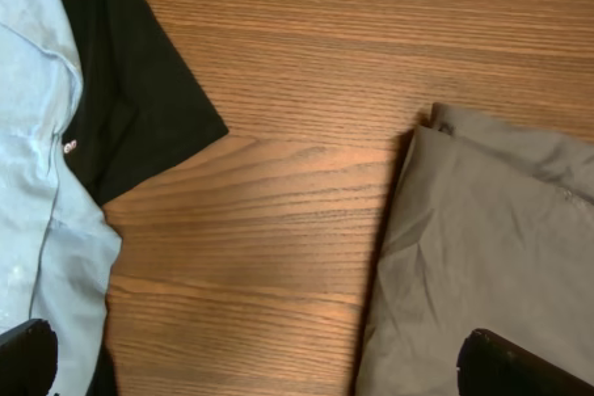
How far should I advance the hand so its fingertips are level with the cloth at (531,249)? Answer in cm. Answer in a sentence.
In the gripper's forward direction, the gap from the tips to the cloth at (531,249) measures 20.4 cm.
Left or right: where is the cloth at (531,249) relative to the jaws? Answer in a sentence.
Compared with the jaws, the cloth at (531,249) is off to the right.
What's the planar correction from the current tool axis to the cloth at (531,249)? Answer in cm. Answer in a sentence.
In the gripper's own frame, pointing the fingers straight at the cloth at (531,249) calls for a shift of 20.9 cm to the right and 11.0 cm down.
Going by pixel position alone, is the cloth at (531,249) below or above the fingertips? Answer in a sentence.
The cloth at (531,249) appears above the fingertips in the shot.
